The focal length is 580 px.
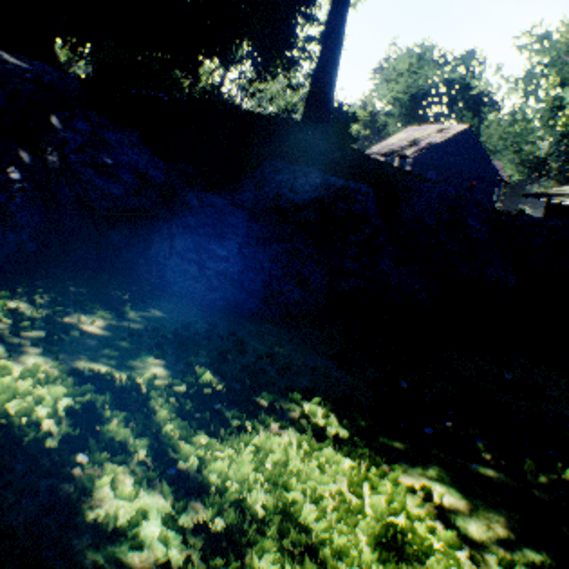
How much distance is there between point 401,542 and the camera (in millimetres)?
3667

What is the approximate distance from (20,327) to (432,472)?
12.8 feet

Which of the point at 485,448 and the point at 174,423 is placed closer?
the point at 174,423

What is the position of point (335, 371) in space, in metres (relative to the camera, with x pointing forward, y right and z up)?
(6.56, 0.52, -0.90)

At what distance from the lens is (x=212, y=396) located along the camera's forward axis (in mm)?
5072

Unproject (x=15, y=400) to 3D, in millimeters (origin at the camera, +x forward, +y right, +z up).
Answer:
(4248, -1965, -811)

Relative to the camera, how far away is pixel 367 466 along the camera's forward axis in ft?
14.8

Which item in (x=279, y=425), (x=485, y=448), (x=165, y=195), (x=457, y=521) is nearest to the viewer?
(x=457, y=521)

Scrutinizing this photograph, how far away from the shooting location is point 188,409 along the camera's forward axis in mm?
4654

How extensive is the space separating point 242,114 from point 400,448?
7.59 meters

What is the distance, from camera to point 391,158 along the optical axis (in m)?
61.4

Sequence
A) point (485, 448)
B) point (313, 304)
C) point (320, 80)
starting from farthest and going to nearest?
point (320, 80) > point (313, 304) > point (485, 448)

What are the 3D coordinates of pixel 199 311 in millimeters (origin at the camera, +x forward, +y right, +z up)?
(7635, -1141, -311)

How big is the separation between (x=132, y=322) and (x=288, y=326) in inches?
87.8

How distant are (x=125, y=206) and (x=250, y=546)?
5469mm

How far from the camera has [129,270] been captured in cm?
835

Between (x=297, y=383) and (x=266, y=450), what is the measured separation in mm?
1631

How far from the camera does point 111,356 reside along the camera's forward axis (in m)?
5.46

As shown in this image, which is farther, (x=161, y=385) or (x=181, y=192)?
(x=181, y=192)

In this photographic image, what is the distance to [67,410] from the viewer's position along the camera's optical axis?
4198mm

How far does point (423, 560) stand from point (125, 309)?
4.34m

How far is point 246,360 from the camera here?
6232mm

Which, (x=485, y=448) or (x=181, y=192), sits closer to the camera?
(x=485, y=448)
